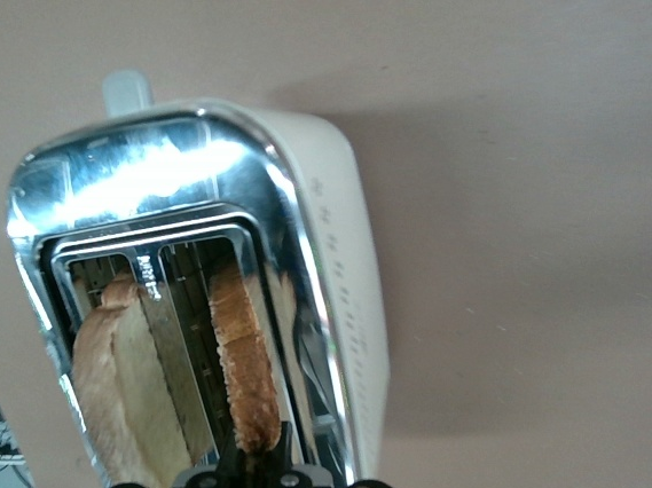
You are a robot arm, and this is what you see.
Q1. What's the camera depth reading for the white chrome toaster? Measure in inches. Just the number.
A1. 7.1

